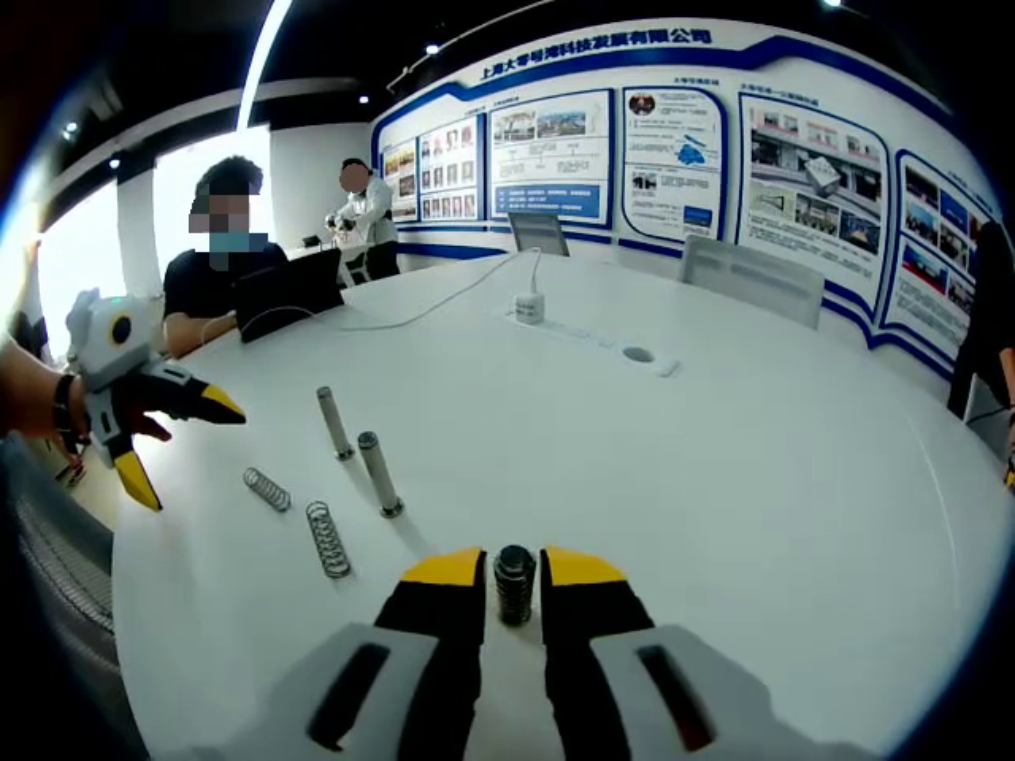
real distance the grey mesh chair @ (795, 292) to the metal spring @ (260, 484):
1048 millimetres.
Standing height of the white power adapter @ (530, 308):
42 millimetres.
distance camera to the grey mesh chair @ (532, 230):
1855 millimetres.
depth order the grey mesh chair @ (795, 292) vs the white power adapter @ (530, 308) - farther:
The grey mesh chair.
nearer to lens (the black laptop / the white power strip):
The white power strip.
